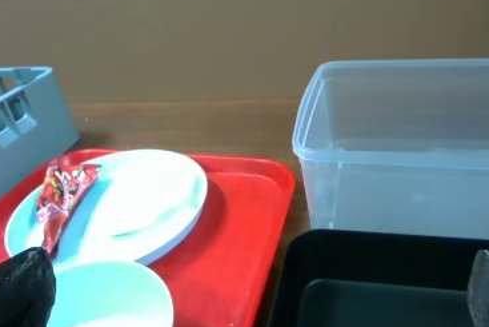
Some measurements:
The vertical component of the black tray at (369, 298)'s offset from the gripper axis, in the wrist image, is 17.6 centimeters down.
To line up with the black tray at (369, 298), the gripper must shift right.
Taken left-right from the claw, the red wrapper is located 20.0 centimeters to the left.
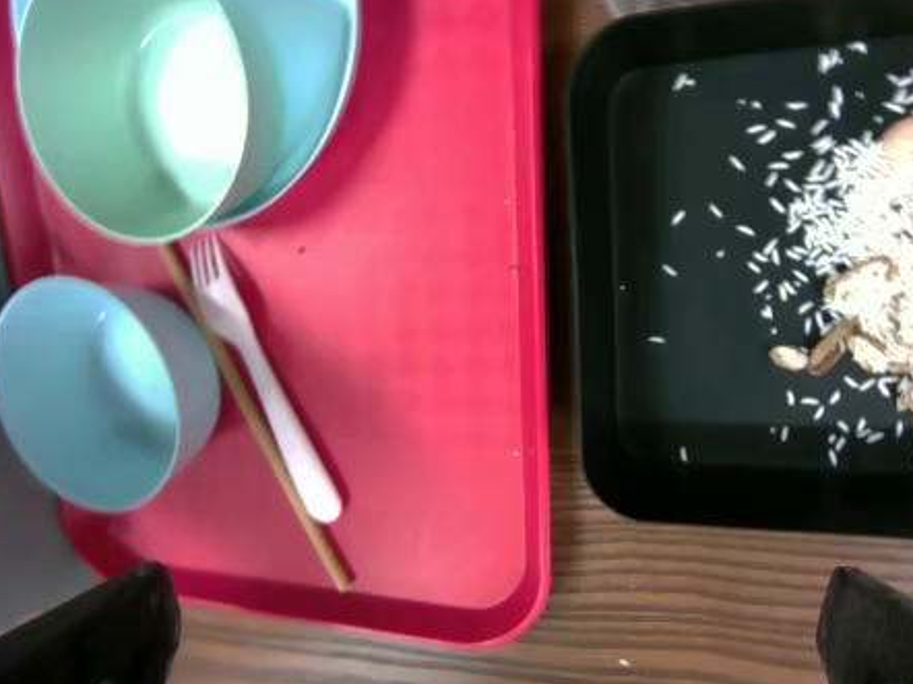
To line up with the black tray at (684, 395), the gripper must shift right.
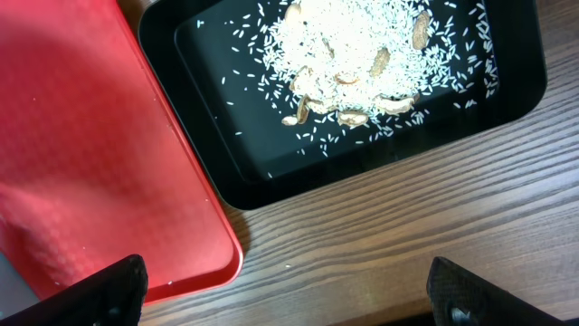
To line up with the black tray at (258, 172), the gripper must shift left.
